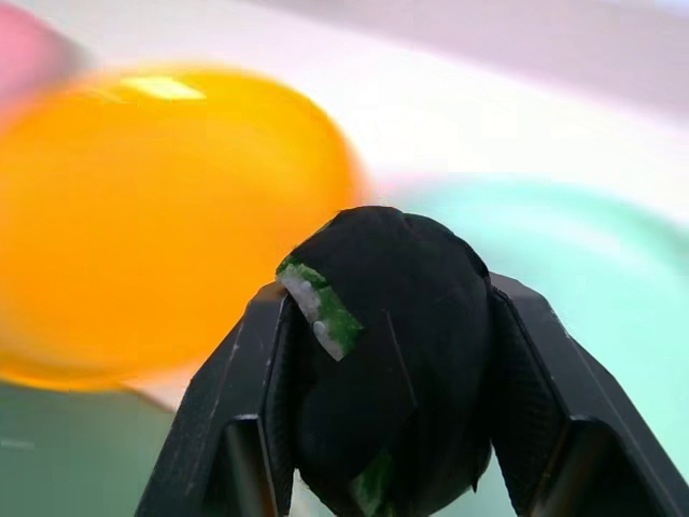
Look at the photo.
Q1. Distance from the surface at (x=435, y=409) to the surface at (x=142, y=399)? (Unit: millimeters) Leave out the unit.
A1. 125

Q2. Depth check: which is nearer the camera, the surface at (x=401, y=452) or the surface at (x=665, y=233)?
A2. surface at (x=401, y=452)

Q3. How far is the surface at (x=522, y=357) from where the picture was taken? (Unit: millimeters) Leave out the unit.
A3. 65

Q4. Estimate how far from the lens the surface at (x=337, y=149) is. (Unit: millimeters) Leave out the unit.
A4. 220

